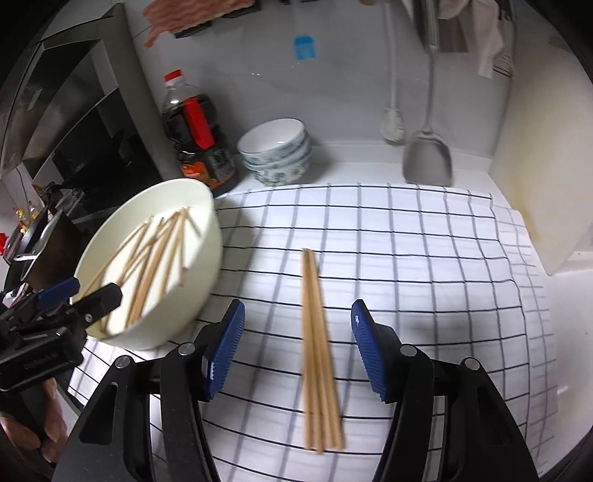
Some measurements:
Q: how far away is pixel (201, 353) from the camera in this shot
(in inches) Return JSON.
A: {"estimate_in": 2.9}
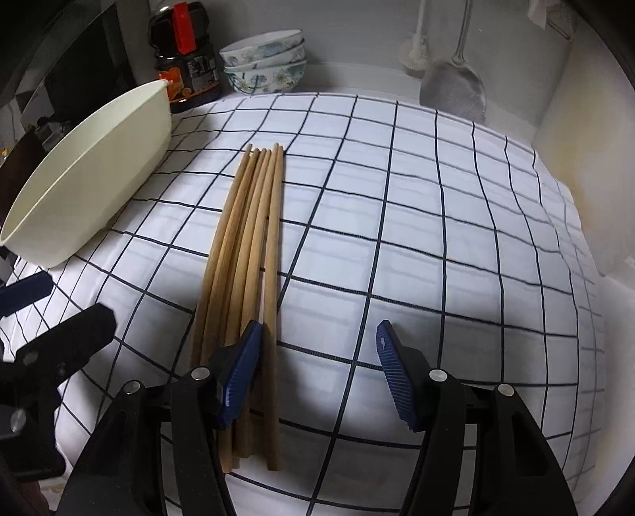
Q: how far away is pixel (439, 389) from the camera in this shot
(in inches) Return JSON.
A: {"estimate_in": 2.6}
